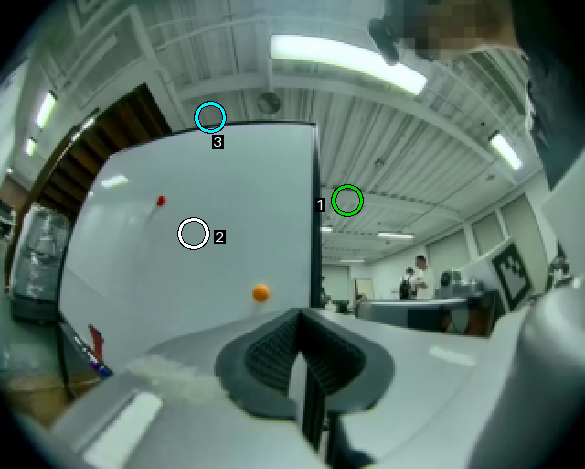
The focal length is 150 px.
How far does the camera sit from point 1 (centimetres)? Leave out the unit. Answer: 240
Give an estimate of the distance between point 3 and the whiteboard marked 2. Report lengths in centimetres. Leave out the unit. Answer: 181
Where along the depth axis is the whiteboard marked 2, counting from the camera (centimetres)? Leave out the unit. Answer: 31
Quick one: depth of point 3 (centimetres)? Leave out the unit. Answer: 129
